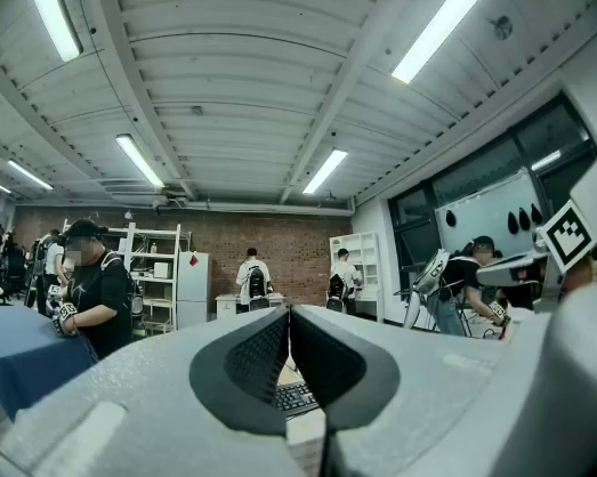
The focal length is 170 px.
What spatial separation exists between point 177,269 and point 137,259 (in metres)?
1.224

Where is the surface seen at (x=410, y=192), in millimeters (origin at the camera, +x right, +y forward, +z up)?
(2263, 3058, 886)

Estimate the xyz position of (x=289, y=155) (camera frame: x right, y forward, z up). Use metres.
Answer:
(-0.133, 2.421, 1.256)

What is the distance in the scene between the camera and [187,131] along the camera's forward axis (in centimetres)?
168.6

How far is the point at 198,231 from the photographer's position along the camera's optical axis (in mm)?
3355

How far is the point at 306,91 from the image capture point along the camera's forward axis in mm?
1368

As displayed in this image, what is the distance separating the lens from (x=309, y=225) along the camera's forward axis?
13.647 feet

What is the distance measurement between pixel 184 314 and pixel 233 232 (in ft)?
6.176

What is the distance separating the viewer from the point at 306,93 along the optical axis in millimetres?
1380

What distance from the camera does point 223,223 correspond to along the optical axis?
3.546 m

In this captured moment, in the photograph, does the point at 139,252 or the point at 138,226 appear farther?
the point at 138,226

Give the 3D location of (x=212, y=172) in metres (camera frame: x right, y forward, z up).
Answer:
(-1.516, 2.696, 1.144)

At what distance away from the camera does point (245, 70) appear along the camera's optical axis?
1066 millimetres

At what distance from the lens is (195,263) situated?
271.8cm

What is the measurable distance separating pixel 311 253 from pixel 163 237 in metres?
3.256

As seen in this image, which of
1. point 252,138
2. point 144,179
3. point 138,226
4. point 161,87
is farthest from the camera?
point 138,226

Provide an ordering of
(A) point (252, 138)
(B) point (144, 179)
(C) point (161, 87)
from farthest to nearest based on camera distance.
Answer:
1. (B) point (144, 179)
2. (A) point (252, 138)
3. (C) point (161, 87)

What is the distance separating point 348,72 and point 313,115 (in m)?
0.722

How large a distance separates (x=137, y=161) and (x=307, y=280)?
12.349ft

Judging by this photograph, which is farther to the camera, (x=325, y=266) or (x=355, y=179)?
(x=325, y=266)

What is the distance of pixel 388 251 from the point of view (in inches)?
128.93

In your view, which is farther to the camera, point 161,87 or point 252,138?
point 252,138

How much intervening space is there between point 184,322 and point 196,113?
123.71 inches
